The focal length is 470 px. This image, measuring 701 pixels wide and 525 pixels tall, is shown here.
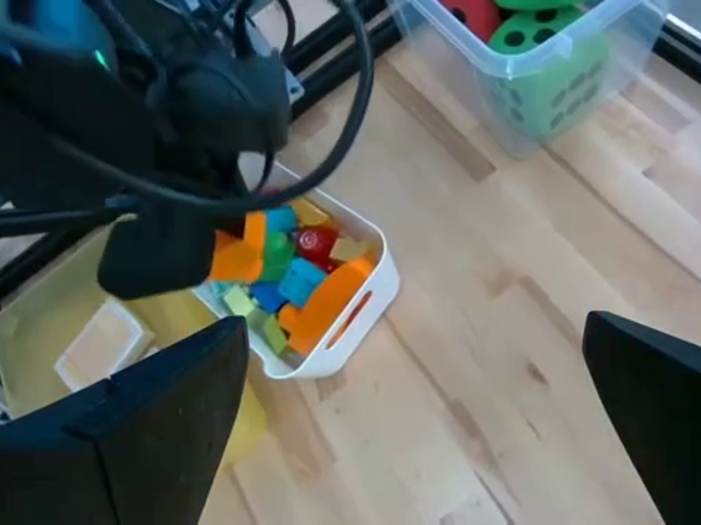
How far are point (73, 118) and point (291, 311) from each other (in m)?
0.250

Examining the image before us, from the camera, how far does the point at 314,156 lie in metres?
0.514

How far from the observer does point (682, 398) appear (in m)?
0.074

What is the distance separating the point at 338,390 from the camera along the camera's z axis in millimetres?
417

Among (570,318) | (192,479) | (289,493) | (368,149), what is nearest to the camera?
(192,479)

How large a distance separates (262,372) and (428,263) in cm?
18.4

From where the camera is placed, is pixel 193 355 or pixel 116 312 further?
pixel 116 312

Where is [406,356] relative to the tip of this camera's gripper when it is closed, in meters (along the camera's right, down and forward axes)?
(0.031, 0.063, 0.298)

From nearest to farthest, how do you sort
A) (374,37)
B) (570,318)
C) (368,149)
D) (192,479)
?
1. (192,479)
2. (570,318)
3. (368,149)
4. (374,37)

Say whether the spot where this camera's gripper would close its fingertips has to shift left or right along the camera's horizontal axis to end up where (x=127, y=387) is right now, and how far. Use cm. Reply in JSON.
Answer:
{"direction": "left", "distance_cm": 5.1}

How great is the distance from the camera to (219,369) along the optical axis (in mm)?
92

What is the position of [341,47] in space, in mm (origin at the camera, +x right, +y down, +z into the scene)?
(-10, -247, 544)

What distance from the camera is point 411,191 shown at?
1.507 ft

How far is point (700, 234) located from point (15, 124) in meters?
0.437

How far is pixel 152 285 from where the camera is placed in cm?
25.1

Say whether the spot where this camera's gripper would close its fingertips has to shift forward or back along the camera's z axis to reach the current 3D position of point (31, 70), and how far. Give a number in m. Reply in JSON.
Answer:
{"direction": "forward", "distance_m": 0.051}

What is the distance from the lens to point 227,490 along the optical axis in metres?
0.420

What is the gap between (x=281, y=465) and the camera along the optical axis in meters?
0.411

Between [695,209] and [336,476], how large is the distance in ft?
1.202

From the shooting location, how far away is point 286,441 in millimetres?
417

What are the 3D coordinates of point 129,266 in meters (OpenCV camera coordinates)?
(-0.113, 0.002, 0.251)

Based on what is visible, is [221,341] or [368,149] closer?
[221,341]

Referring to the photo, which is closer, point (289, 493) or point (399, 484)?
point (399, 484)

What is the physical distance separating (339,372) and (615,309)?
9.24 inches

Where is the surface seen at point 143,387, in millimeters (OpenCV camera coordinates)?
(-31, 19, 73)

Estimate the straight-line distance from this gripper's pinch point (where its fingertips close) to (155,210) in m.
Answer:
0.195

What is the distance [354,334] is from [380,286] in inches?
1.85
